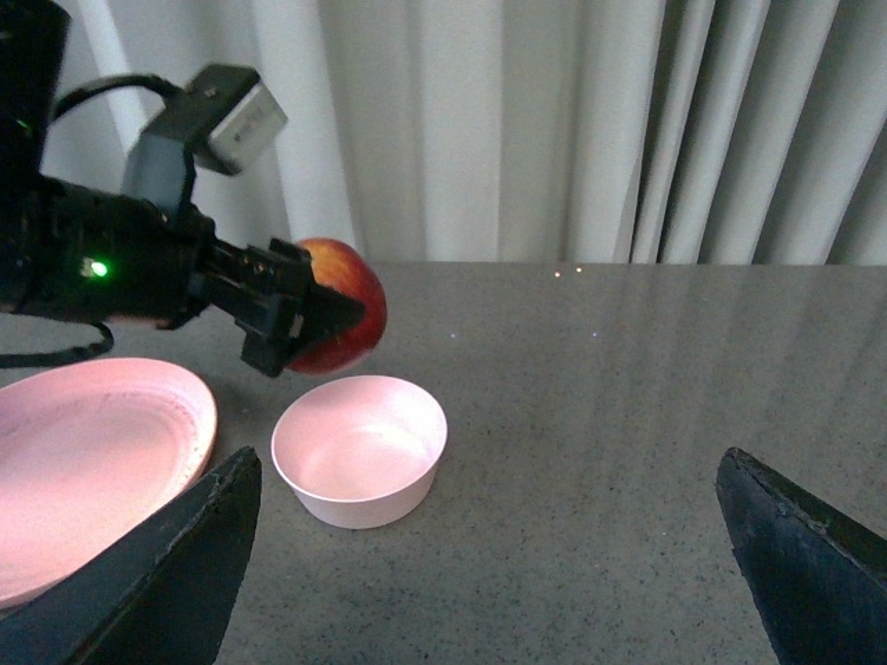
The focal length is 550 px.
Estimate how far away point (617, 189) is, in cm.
62.5
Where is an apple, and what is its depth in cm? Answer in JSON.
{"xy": [340, 269], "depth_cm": 33.0}
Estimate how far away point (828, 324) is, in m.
0.589
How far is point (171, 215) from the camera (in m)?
0.245
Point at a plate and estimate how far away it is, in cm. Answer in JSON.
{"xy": [106, 439], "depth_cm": 43.8}
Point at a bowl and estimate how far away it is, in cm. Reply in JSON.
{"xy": [358, 442], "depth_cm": 43.5}
